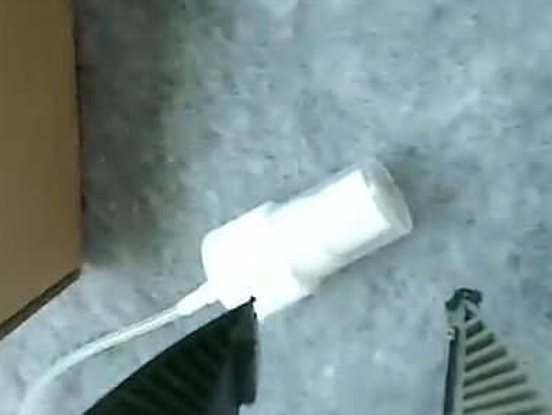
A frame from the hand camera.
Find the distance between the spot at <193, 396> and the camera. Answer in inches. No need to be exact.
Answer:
4 inches.
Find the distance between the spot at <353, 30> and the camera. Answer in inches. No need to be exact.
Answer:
5 inches.
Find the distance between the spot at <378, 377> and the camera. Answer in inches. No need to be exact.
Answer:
6 inches.
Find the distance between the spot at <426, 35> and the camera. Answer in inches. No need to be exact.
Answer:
5 inches.
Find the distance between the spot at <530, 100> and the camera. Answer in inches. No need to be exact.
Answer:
5 inches.
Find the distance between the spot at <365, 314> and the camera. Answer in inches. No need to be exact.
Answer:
6 inches.
